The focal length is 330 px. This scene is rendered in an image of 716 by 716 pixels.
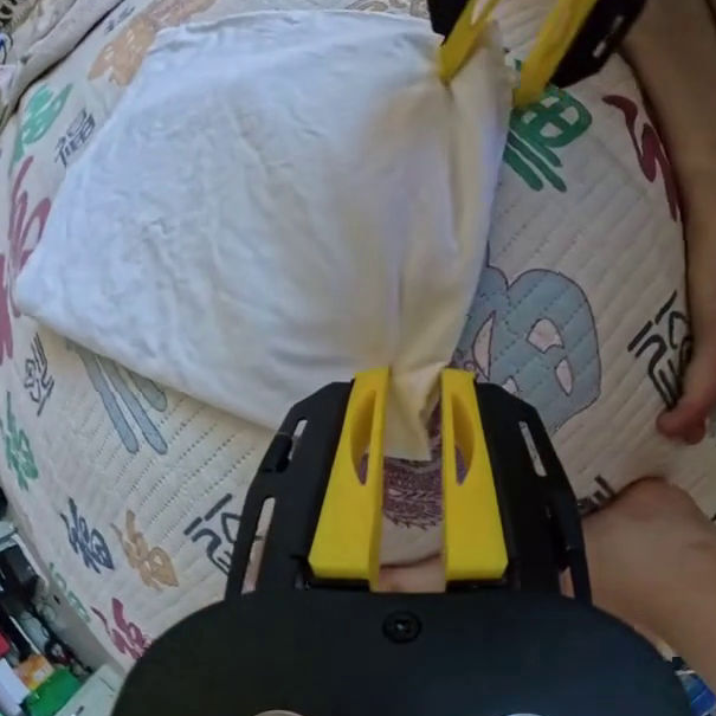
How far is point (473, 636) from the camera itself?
0.132 feet

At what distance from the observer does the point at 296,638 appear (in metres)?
0.044

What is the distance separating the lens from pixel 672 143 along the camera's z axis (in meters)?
0.148

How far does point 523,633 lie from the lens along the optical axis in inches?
1.52

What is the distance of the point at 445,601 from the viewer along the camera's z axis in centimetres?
4.7

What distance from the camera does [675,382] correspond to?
0.171m
